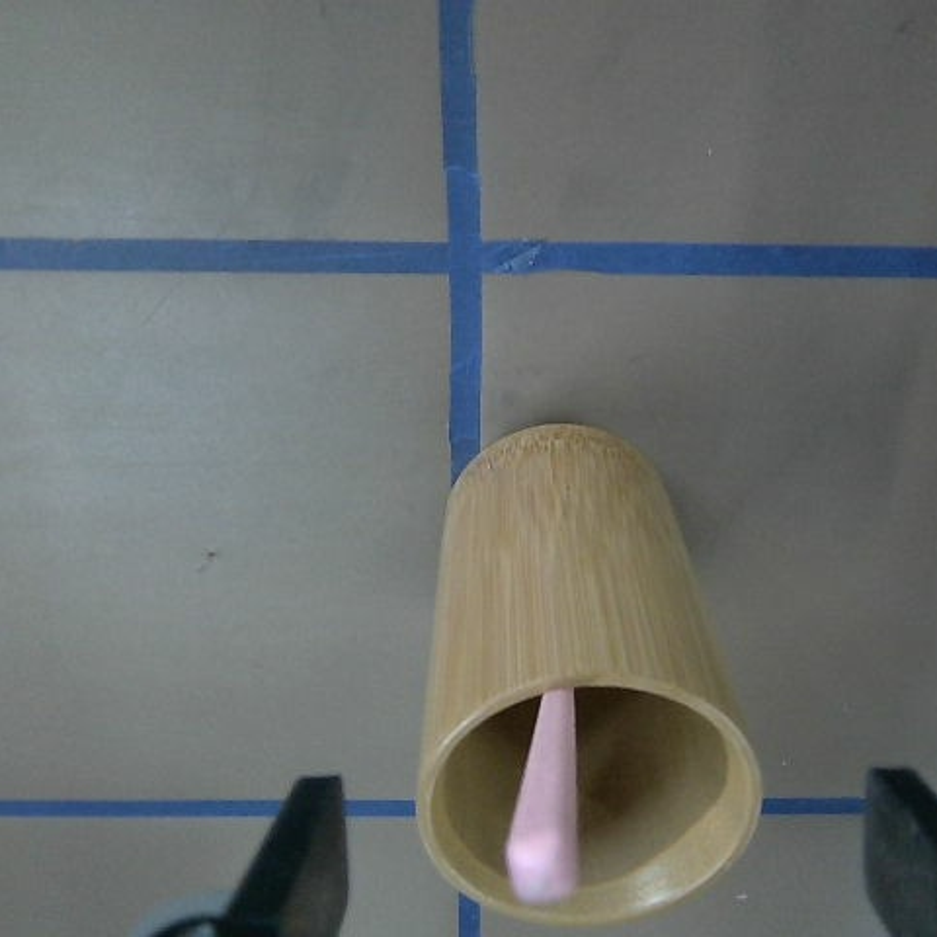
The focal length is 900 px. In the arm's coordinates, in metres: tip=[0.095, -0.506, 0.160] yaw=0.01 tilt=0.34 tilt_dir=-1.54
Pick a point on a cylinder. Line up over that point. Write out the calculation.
Cylinder: at (565, 576)
Where the gripper would land: (582, 618)
Offset right in the picture ≈ -0.003 m
Offset up in the picture ≈ 0.000 m
Picture right, in the arm's axes = (cos(yaw), sin(yaw)) = (cos(0.01), sin(0.01)) = (1.000, 0.010)
Picture up, in the arm's axes = (-sin(yaw), cos(yaw)) = (-0.010, 1.000)
Move = offset right × picture right + offset up × picture up = -0.003 × (1.000, 0.010) + 0.000 × (-0.010, 1.000) = (-0.003, 0.000) m
New position = tip + move = (0.095, -0.506) + (-0.003, 0.000) = (0.092, -0.506) m
Distance to move = √((-0.003)² + 0.000²) = 0.003 m
Lined up already (within 0.02 m)? 0.003 < 0.02, so yes
